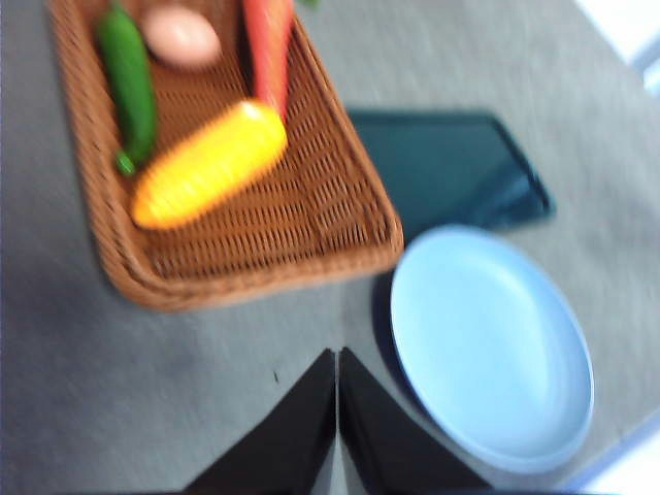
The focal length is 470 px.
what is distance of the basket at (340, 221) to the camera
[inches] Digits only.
14.4
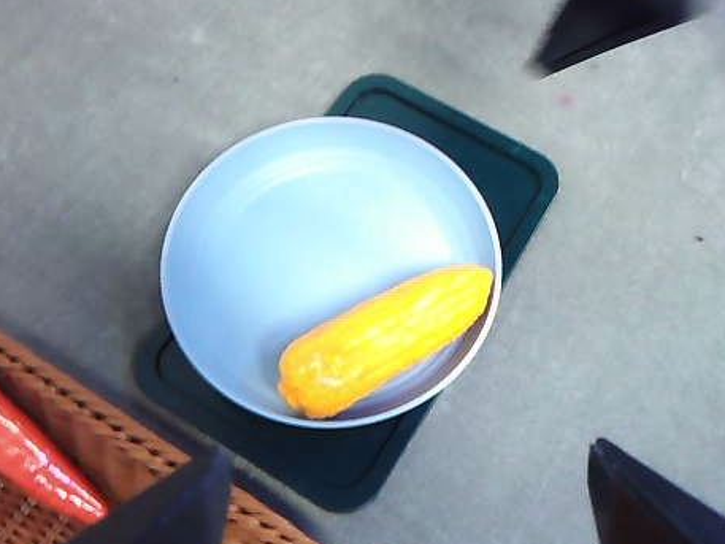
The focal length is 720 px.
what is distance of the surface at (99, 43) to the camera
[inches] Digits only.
21.5
